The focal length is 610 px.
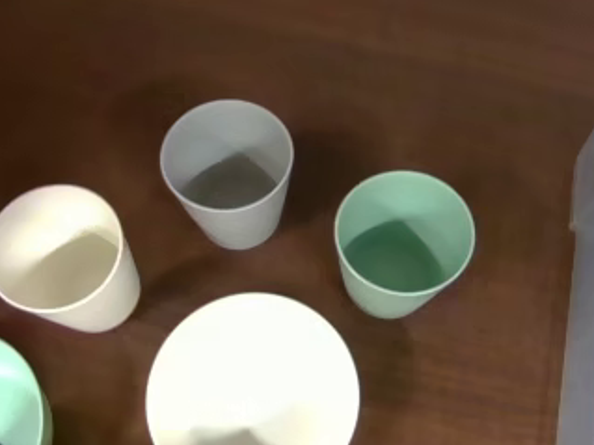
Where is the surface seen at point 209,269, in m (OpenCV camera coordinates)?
(-0.061, 0.033, 0.421)

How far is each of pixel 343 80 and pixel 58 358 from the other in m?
0.294

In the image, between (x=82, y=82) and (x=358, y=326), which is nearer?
(x=358, y=326)

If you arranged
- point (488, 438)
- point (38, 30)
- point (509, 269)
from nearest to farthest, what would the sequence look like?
1. point (488, 438)
2. point (509, 269)
3. point (38, 30)

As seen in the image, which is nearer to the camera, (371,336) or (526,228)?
(371,336)

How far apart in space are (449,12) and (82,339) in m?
0.389

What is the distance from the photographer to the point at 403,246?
0.414 m

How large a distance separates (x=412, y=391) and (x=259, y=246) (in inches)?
5.65

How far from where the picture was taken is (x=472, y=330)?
399mm

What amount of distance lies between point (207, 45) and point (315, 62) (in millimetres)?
90

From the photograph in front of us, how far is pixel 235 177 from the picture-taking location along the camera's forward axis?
1.419 ft

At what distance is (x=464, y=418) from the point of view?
375 millimetres

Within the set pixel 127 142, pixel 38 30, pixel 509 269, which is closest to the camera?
pixel 509 269

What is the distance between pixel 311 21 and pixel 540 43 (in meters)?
0.190

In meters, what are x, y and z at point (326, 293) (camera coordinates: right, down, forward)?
(0.020, 0.049, 0.412)

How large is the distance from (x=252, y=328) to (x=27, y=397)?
151mm

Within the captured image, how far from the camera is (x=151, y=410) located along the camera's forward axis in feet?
1.104

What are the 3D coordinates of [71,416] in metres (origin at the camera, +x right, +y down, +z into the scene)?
(-0.143, 0.123, 0.380)

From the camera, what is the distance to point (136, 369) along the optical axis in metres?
0.392

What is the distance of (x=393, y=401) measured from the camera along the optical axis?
0.380 metres

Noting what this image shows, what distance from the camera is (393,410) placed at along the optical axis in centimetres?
37.7

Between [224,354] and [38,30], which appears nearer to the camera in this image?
[224,354]

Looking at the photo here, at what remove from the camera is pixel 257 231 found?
0.393 meters
